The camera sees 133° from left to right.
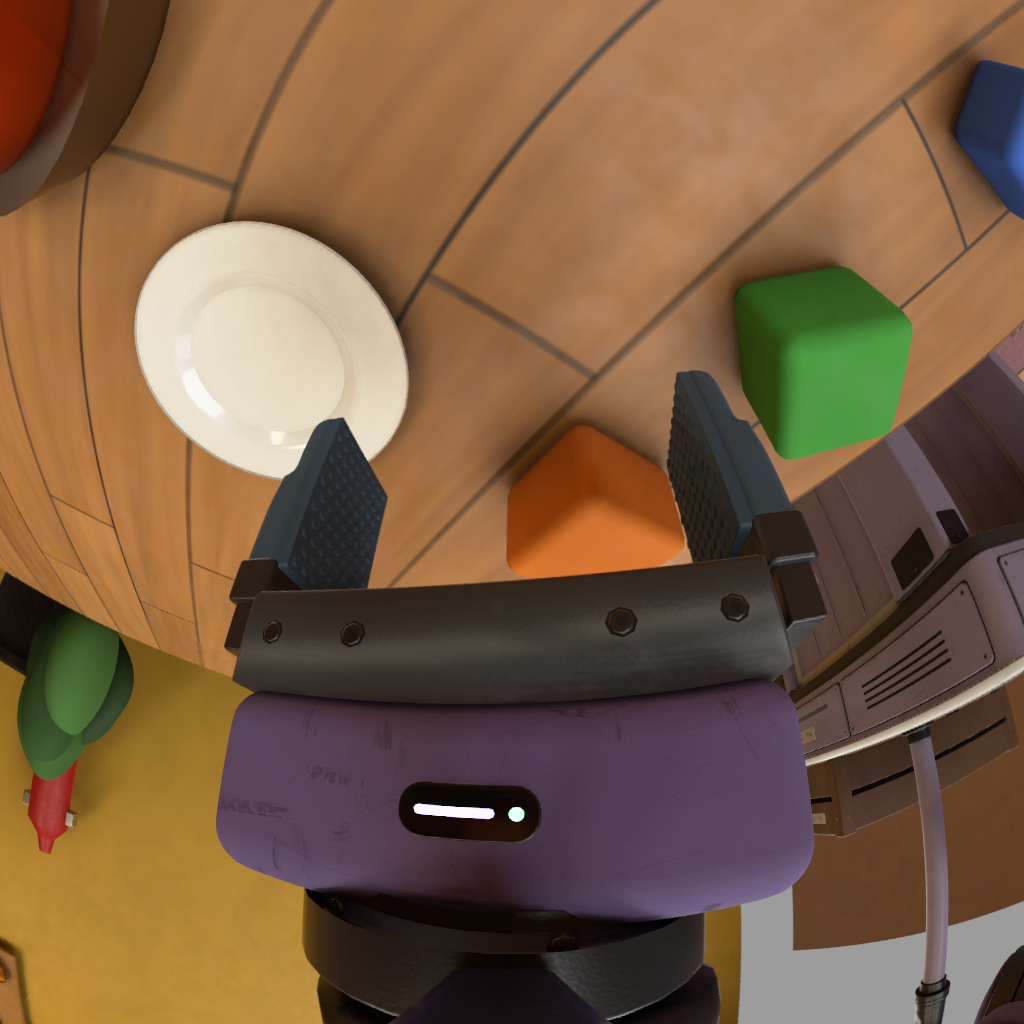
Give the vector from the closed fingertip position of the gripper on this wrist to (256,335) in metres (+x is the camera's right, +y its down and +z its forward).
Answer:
(-0.117, -0.059, 0.037)

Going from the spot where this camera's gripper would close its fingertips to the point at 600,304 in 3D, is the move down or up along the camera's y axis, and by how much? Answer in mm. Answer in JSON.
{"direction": "up", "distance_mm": 64}

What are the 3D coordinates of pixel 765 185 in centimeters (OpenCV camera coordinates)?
(9.7, -12.5, 11.6)

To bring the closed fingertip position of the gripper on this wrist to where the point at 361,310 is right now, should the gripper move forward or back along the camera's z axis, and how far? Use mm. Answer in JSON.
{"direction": "forward", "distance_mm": 26}

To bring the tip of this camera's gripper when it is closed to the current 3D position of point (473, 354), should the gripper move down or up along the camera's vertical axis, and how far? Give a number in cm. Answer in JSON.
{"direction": "up", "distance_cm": 4.8}

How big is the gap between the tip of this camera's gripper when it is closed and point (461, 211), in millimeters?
91

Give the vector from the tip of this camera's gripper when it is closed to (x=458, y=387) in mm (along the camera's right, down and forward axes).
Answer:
(-26, -37, 72)

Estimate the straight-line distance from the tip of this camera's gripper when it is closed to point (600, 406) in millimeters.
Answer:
95

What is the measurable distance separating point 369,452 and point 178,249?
13.9cm

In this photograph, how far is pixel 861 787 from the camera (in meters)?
0.483

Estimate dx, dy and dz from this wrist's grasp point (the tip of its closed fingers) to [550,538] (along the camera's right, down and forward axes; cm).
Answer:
(1.7, 3.4, 7.0)

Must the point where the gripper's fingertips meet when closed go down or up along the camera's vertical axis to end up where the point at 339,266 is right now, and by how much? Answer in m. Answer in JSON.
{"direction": "up", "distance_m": 0.071}

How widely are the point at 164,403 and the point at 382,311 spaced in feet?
0.470

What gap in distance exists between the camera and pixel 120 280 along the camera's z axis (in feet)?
0.437

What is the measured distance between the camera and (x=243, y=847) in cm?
4.5

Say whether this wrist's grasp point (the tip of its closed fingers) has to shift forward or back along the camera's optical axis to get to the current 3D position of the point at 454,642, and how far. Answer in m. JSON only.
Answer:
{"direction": "back", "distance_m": 0.065}

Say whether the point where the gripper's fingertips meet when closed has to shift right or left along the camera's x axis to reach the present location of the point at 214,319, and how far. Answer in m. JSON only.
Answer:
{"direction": "left", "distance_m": 0.137}

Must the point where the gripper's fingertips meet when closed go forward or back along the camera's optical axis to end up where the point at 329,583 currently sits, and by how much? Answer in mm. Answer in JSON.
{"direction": "back", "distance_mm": 23}

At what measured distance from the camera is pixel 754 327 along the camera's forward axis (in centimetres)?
14.0

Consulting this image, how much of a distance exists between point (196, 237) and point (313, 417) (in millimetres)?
110
